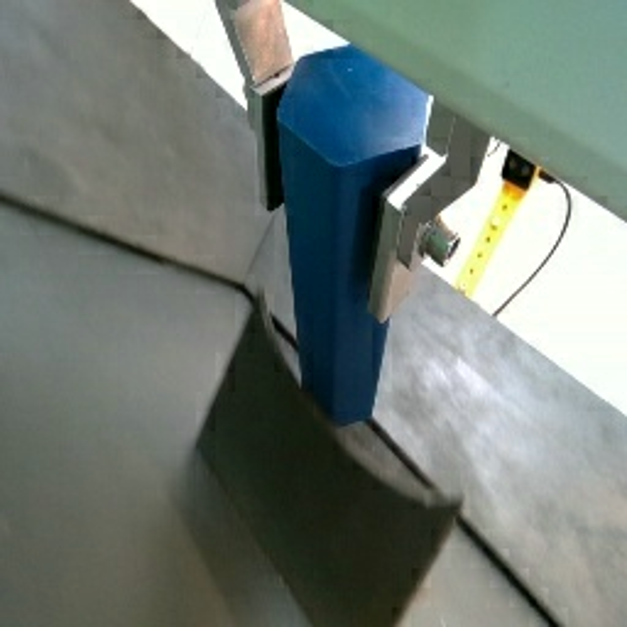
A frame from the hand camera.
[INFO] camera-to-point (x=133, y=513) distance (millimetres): 154
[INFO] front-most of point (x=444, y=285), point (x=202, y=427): point (x=202, y=427)
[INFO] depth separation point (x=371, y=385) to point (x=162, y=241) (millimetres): 205
